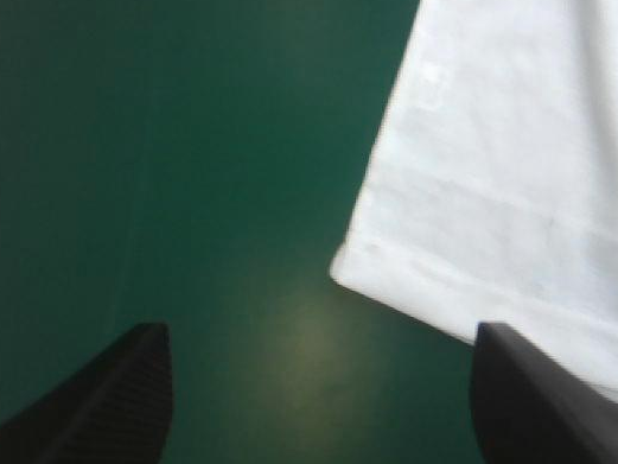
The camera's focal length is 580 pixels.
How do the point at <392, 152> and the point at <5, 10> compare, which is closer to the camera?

The point at <392, 152>

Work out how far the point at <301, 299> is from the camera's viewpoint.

Around 10.2 in

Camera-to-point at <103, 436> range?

Around 3.5 in

